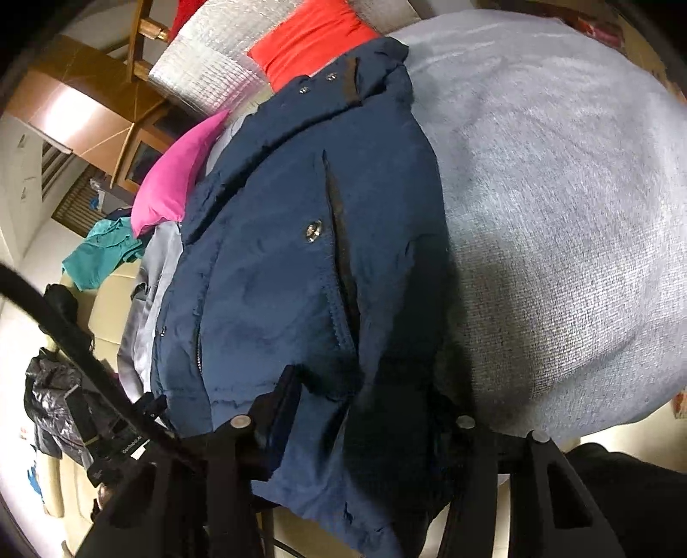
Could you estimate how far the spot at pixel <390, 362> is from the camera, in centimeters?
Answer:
10.1
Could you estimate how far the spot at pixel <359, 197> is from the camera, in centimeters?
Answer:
13.9
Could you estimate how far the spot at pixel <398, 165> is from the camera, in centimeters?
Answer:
13.1
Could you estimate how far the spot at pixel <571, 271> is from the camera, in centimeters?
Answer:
7.5
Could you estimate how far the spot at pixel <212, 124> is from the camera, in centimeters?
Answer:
60.8
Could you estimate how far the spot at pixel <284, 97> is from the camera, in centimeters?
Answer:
27.9
